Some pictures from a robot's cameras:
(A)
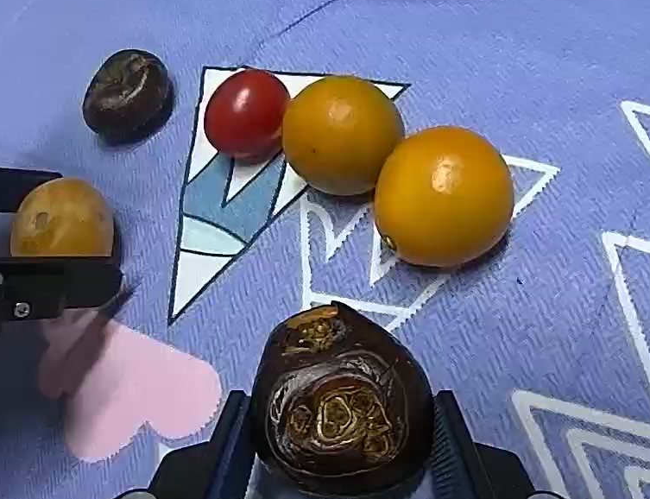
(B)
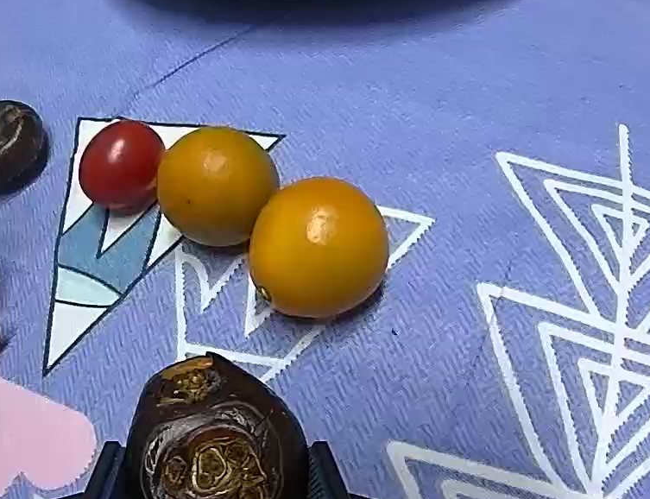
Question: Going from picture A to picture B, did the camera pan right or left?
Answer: right

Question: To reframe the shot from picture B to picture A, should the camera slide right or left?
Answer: left

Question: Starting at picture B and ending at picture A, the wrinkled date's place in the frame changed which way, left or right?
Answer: right

